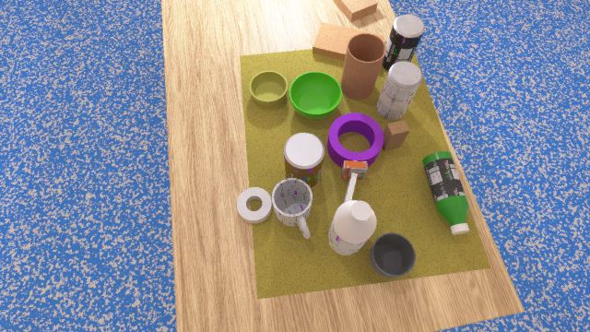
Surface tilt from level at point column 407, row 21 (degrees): 0°
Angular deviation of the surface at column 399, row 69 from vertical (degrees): 89°
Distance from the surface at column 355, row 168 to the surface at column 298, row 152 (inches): 4.9 inches
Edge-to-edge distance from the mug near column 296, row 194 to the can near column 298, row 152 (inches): 0.3 inches
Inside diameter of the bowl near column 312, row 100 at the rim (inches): 4.3 inches
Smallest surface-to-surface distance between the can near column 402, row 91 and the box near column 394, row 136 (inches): 1.7 inches
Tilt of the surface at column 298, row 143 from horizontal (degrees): 0°
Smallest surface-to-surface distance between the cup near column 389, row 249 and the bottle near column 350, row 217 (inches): 0.5 inches
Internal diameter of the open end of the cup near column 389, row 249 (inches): 2.8 inches
